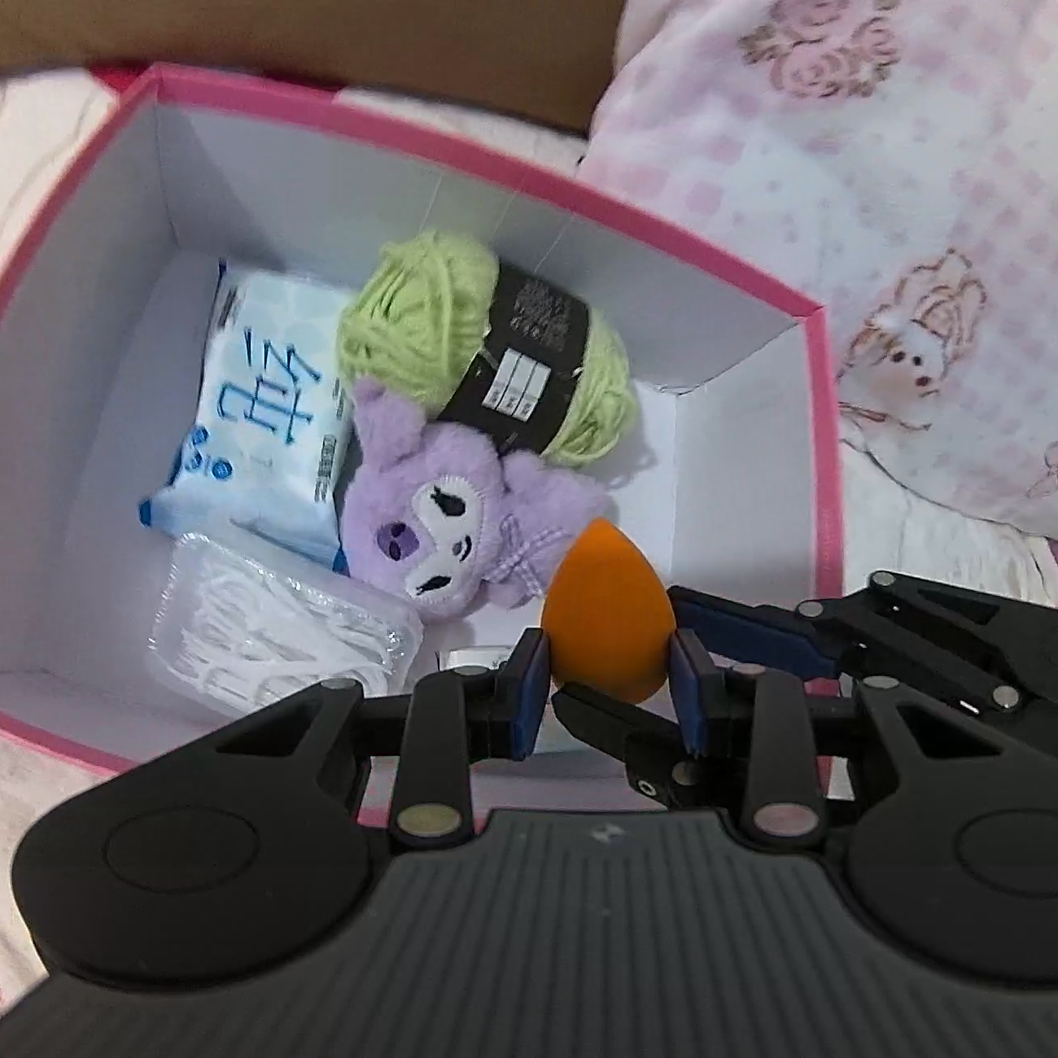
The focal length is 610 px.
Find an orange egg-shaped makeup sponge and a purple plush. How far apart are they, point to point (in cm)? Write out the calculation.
Orange egg-shaped makeup sponge: pixel (607, 615), depth ≈ 15.7 cm
Purple plush: pixel (440, 516), depth ≈ 20.4 cm
Difference across the image ≈ 6.2 cm
Depth difference = 20.4 - 15.7 = 4.7 cm
Total distance = √(difference across the image² + depth difference²) = √(6.2² + 4.7²) = 7.8 cm
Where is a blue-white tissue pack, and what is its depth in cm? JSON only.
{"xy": [260, 461], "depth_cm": 19.7}
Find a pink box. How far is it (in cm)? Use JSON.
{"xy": [241, 185], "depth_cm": 18.3}
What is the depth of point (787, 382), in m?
0.251
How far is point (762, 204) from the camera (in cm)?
24.9
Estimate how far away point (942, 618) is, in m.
0.150
